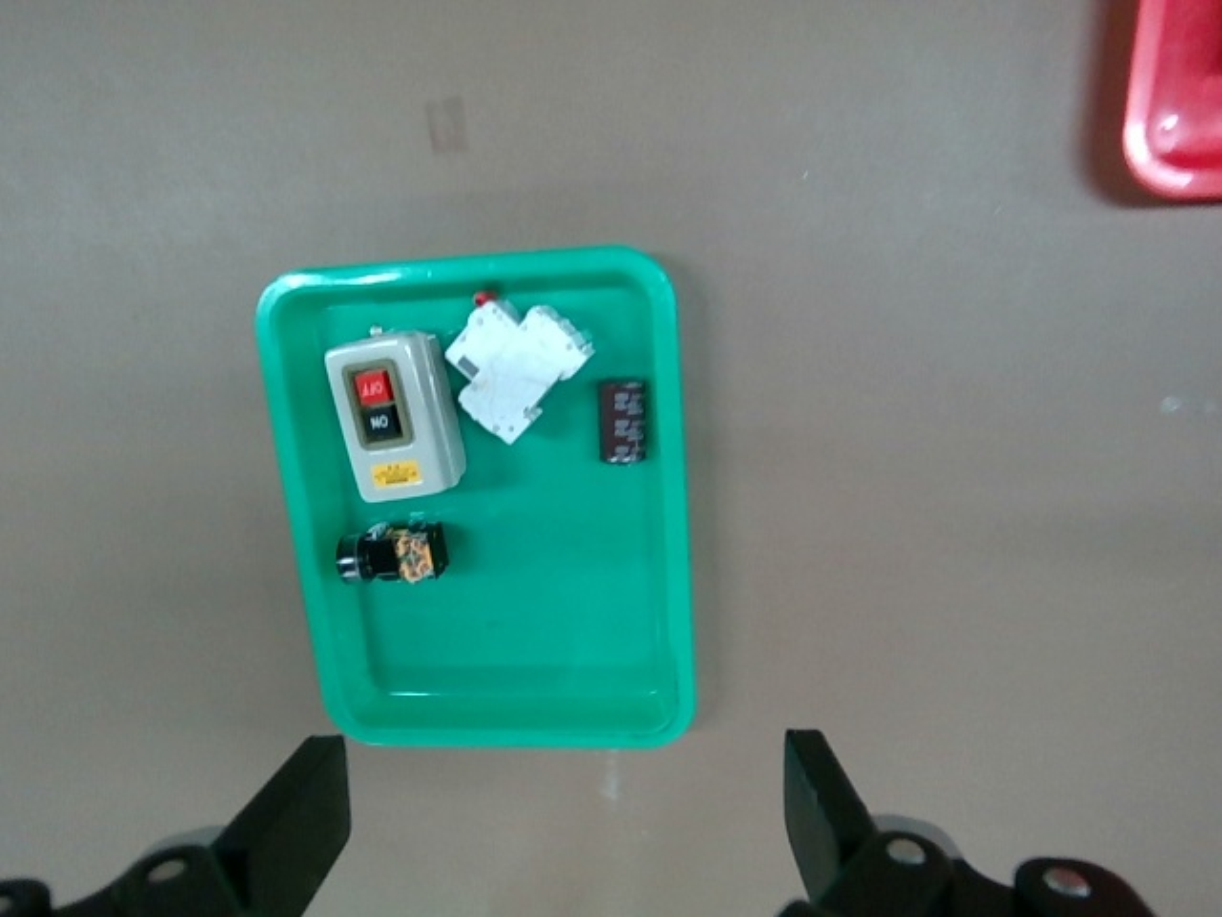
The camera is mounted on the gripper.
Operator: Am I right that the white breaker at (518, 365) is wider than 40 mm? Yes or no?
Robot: yes
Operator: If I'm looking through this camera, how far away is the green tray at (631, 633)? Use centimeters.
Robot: 51.6
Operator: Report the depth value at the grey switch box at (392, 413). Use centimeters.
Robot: 44.0
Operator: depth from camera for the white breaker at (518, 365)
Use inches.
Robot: 17.3
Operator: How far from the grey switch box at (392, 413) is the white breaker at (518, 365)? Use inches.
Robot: 3.2
